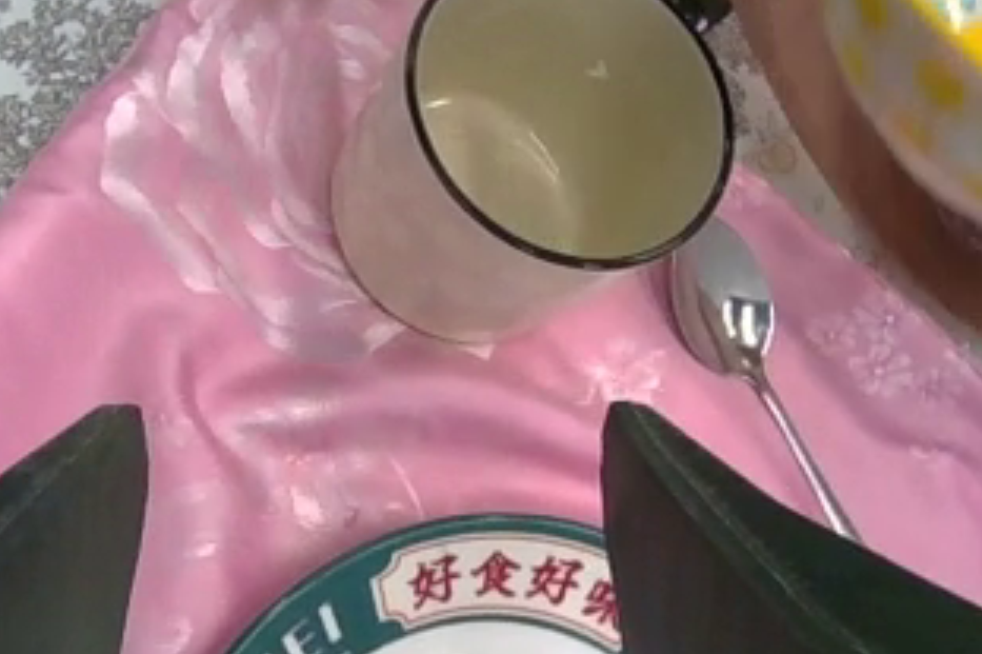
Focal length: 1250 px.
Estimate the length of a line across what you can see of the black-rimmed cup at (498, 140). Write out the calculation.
Physical span ~ 9.3 cm
Endpoints: (361, 110), (722, 190)
Span in pixels = sqrt((722 - 361)**2 + (190 - 110)**2) = 370 px
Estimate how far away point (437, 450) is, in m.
0.350
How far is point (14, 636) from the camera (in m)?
0.096
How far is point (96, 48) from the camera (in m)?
0.365
